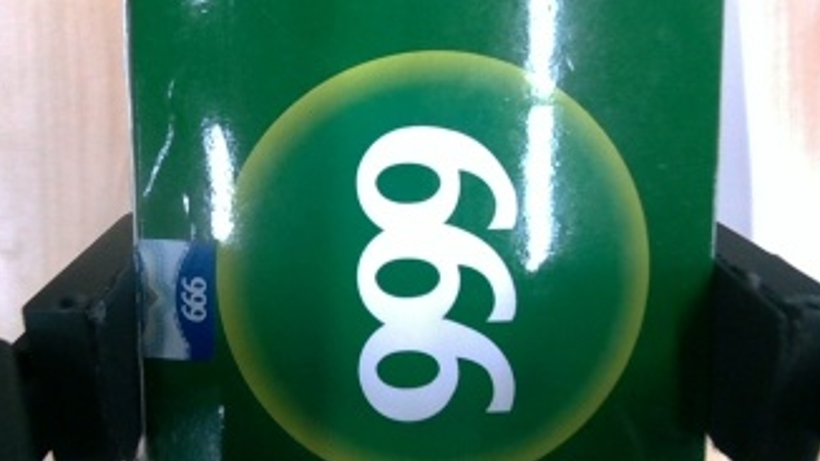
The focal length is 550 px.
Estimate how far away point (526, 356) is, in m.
0.07
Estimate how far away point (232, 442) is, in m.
0.07
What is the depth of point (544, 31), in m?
0.07
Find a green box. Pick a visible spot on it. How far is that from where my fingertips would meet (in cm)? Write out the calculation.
Where the fingertips would meet: at (406, 230), depth ≈ 11.2 cm
Green box: at (426, 91), depth ≈ 7.0 cm
Ahead = object depth - fingertip depth = 7.0 - 11.2 = -4.2 cm
Right of the fingertips ≈ -0.1 cm
Down from the fingertips ≈ -2.0 cm
Straight-line distance = sqrt(ahead^2 + right^2 + down^2) = sqrt((-4.2)^2 + (-0.1)^2 + (-2.0)^2) = 4.7 cm
